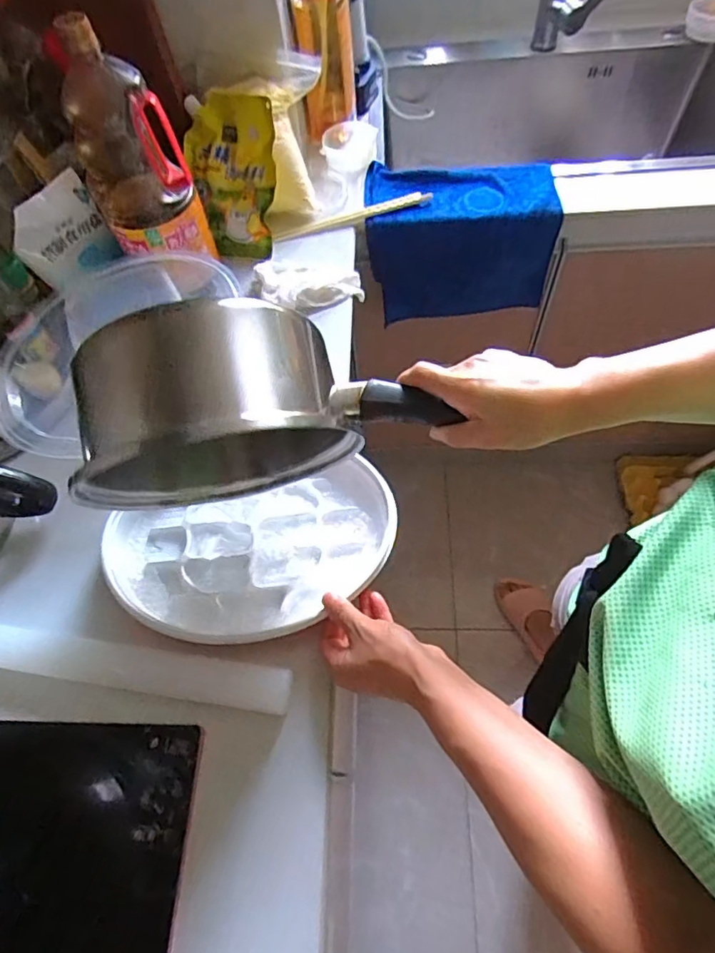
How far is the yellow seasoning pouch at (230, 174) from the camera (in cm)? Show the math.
Edges: (229, 90), (229, 257)
Physical span ~ 22.7 cm
Span in the image = 257 - 90 = 167 px
Focal length ~ 530 px
Distance = focal length * physical span / span in the image = 530 * 22.7 / 167 = 72.0 cm
